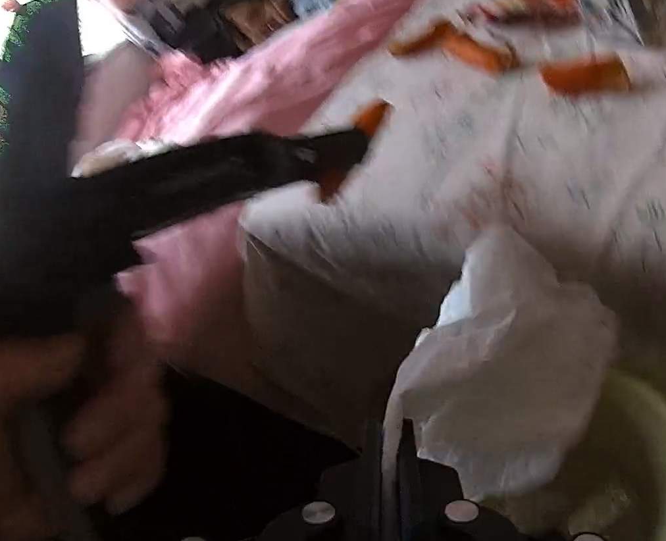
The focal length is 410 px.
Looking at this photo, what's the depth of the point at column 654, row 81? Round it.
about 15 centimetres
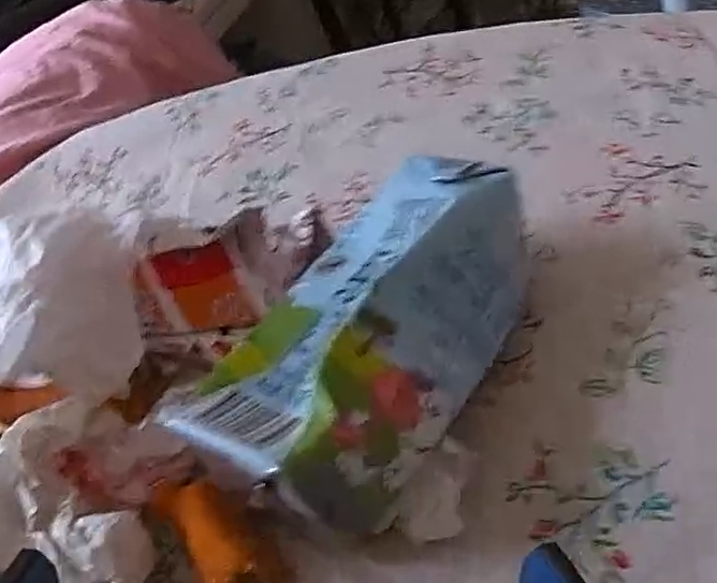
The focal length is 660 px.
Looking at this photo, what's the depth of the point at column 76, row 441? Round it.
about 19 centimetres
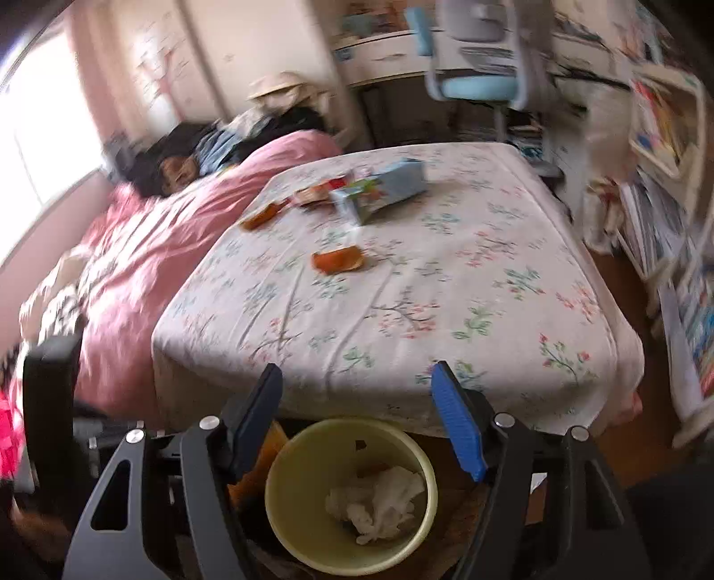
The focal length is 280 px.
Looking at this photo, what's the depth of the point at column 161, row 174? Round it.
about 97 centimetres
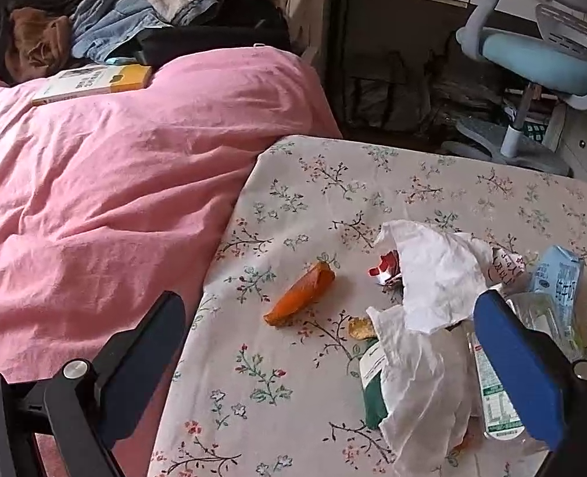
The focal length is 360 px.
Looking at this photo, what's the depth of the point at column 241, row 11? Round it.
about 72 centimetres
